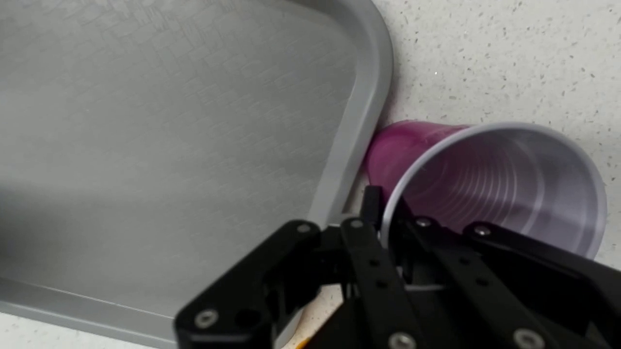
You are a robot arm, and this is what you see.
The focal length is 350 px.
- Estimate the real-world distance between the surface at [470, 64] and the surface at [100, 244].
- About 11.9 inches.
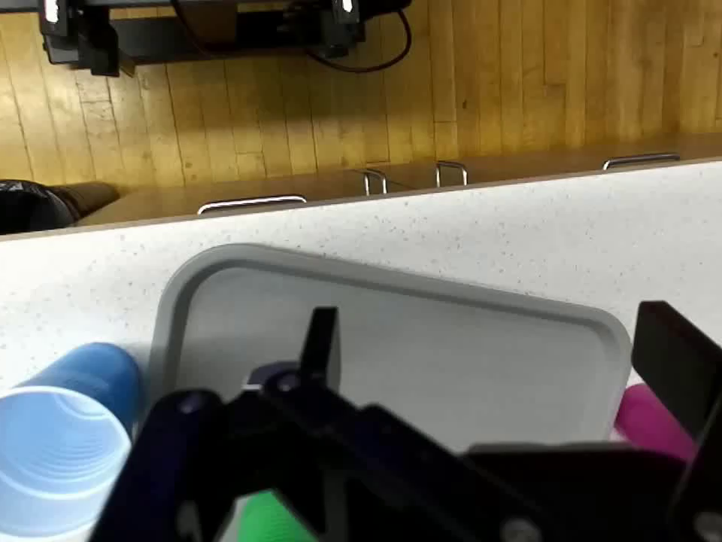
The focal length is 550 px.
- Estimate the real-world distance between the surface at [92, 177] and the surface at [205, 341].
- About 39.0 inches.
